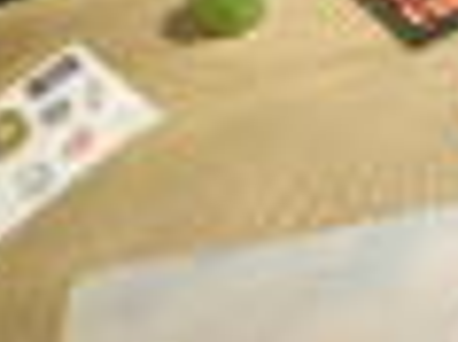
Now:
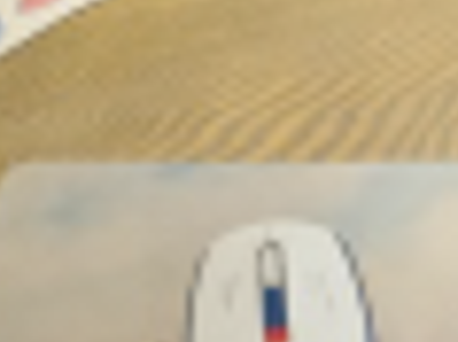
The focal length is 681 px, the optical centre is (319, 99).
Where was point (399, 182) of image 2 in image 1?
[387, 234]
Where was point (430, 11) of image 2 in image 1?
[395, 101]
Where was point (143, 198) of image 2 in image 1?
[189, 282]
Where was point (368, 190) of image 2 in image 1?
[364, 245]
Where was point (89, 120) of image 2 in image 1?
[136, 233]
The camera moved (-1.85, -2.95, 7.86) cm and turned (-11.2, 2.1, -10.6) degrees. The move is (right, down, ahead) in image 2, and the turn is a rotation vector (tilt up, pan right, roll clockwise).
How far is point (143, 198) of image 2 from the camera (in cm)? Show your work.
Same point in image 1: (189, 282)
Lens distortion: too large to triangulate
Estimated depth ≈ 28.9 cm
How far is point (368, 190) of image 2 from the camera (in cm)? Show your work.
Same point in image 1: (364, 245)
Lens distortion: small
Without the rotation = (364, 245) rotated by (11.2, -2.1, 10.6) degrees = (323, 114)
Shift in y = 114 - 190 = -76 px
Pixels from centre = 114 - 99 = 15 px
Depth = (focal length × move down - pixels from centre × move ahead) / shift = (681 × (-2.95) - 15 × 7.86) / (-76) = (-2008.95 - 117.9) / (-76) = -2126.85 / (-76) = 28.0 cm
